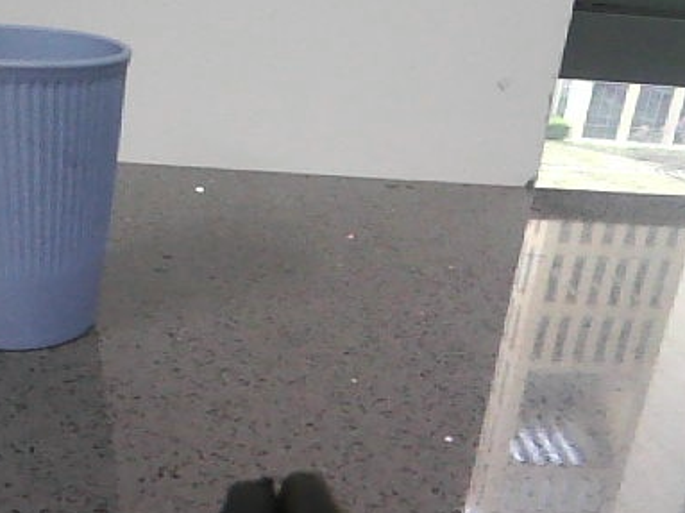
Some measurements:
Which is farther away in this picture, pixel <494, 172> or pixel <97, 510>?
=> pixel <494, 172>
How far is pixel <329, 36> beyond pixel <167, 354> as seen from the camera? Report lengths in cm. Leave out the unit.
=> 22.9
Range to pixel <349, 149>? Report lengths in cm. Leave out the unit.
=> 58.6
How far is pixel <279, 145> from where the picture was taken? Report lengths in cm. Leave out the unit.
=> 58.1
